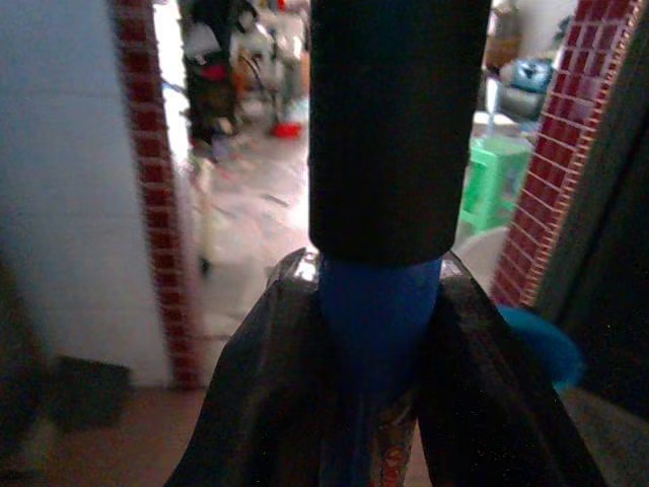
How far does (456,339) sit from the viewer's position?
64 mm

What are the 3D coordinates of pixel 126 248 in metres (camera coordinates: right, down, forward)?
(-0.428, 0.016, 0.883)

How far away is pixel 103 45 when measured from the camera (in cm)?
69.1

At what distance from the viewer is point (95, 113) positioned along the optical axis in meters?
0.75

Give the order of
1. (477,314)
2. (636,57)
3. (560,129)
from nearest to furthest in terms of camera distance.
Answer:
(477,314)
(636,57)
(560,129)

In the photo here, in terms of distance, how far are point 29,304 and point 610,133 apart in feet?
4.47

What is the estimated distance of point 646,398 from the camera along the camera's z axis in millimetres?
1037

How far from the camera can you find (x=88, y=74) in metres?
0.71

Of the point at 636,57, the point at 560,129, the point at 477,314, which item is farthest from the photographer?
the point at 560,129

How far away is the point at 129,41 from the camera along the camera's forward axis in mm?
687

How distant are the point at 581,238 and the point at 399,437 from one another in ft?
3.73

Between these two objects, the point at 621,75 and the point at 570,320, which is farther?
the point at 570,320

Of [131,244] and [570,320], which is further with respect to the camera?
[570,320]

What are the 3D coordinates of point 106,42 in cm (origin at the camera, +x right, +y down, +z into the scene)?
(-36.8, -33.7, 68.9)

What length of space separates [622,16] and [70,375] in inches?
57.78

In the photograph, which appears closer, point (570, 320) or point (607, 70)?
point (607, 70)

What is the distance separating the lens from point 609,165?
0.94m

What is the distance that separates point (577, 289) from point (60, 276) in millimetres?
1267

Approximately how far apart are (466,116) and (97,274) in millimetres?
1001

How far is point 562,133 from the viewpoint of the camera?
3.272ft

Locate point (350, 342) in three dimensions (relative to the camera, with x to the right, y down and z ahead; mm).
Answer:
(4, 17, 67)

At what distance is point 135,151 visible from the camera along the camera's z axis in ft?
2.56

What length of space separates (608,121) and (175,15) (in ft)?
3.09
